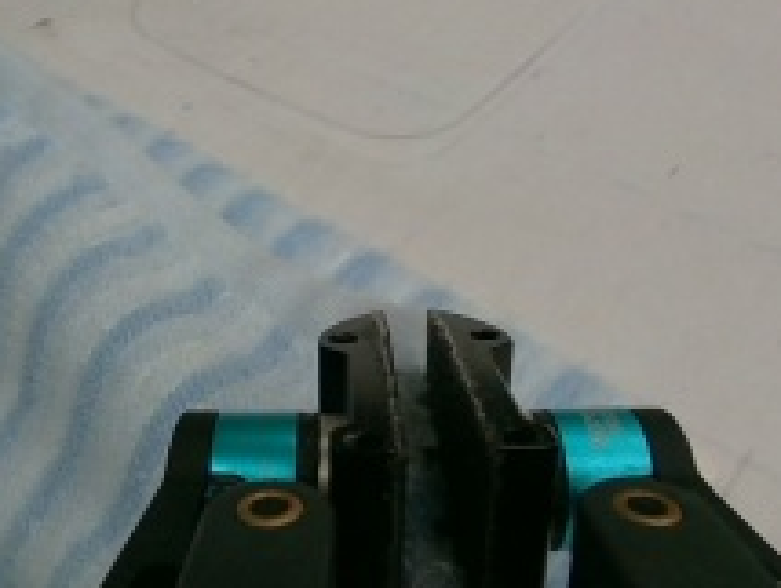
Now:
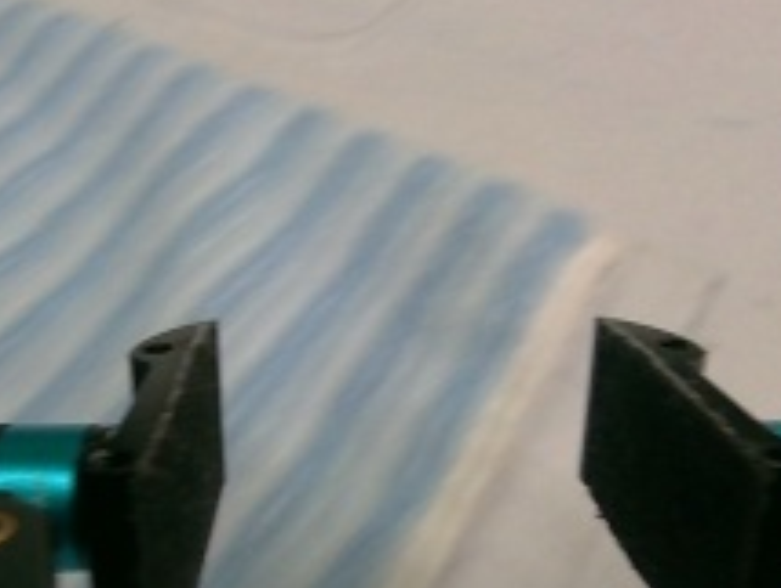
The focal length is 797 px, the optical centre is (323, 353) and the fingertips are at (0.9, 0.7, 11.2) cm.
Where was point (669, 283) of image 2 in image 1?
[780, 515]
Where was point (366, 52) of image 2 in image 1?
[447, 162]
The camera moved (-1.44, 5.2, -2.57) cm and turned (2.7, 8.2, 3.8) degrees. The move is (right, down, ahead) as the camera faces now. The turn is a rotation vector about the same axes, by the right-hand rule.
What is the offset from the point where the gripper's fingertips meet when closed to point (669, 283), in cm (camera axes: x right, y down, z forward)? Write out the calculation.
Same point in image 1: (780, 515)
Lens distortion: small
Without the rotation = (780, 515) rotated by (-2.7, -8.2, -3.8) degrees = (653, 517)
Disparity in y = 517 - 283 = 234 px
Pixels from centre = 517 - 353 = 164 px
Depth = (focal length · move down - pixels from centre · move ahead) / disparity = (797 · 5.2 - 164 · (-2.57)) / 234 = (4144.4 - (-421.48)) / 234 = 4565.88 / 234 = 19.5 cm
Right of the camera = (x - centre x) · depth / focal length = (669 - 323) · 19.5 / 797 = 8.5 cm
Down from the camera = (y - centre y) · depth / focal length = (283 - 353) · 19.5 / 797 = -1.7 cm
From the fingertips = (right, down, depth) - fingertips = (8.5, -1.7, 19.5) - (0.9, 0.7, 11.2) = (7.6, -2.4, 8.3) cm
Between the fingers? no
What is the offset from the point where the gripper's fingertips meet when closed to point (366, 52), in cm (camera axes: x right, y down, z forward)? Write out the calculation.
Same point in image 1: (447, 162)
Lens distortion: small
Without the rotation = (447, 162) rotated by (-2.7, -8.2, -3.8) degrees = (320, 199)
Disparity in y = 199 - 52 = 147 px
Pixels from centre = 199 - 353 = -154 px
Depth = (focal length · move down - pixels from centre · move ahead) / disparity = (797 · 5.2 - (-154) · (-2.57)) / 147 = (4144.4 - 395.78) / 147 = 3748.62 / 147 = 25.5 cm
Right of the camera = (x - centre x) · depth / focal length = (366 - 323) · 25.5 / 797 = 1.4 cm
Down from the camera = (y - centre y) · depth / focal length = (52 - 353) · 25.5 / 797 = -9.6 cm
From the fingertips = (right, down, depth) - fingertips = (1.4, -9.6, 25.5) - (0.9, 0.7, 11.2) = (0.5, -10.3, 14.3) cm
Between the fingers? no
